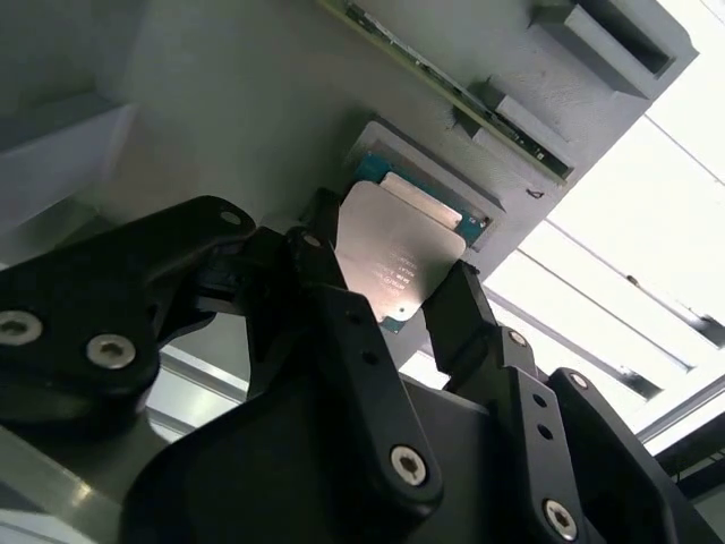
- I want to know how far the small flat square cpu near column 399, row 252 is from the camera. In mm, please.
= 145
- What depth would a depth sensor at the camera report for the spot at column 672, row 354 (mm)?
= 206
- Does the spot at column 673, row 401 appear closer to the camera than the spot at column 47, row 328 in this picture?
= no
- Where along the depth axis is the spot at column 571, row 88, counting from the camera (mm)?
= 143
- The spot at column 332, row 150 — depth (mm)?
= 156
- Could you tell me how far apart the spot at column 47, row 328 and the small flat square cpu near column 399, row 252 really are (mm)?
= 102
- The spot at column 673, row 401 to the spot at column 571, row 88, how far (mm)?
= 169
